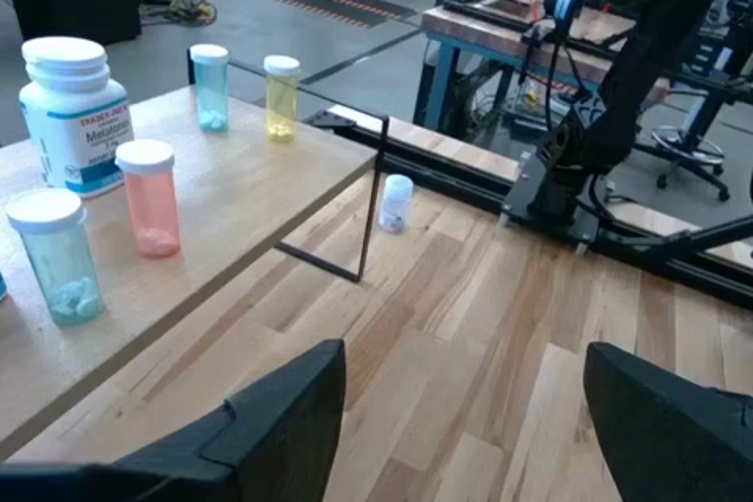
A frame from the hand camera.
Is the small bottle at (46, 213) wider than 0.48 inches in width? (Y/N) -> Y
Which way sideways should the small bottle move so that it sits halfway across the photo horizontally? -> right
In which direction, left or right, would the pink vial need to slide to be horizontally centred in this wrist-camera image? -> right
